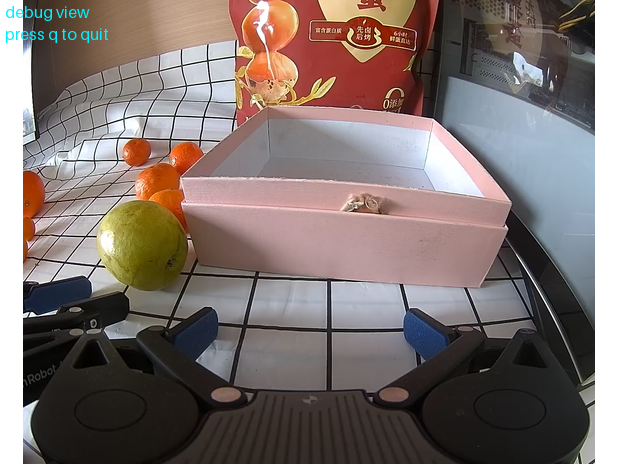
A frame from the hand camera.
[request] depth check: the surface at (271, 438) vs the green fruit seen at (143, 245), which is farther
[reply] the green fruit seen at (143, 245)
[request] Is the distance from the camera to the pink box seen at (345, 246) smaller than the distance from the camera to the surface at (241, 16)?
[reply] yes
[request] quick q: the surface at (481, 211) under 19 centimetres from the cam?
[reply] yes
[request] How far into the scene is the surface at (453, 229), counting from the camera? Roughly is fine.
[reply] 15 centimetres
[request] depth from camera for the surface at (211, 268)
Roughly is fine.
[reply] 19 centimetres
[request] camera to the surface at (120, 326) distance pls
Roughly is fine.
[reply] 15 centimetres
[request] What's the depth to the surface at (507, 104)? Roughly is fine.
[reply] 18 centimetres
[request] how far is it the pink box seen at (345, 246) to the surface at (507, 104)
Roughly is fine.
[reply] 18 centimetres
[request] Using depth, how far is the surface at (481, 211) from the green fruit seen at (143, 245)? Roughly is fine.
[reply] 19 centimetres
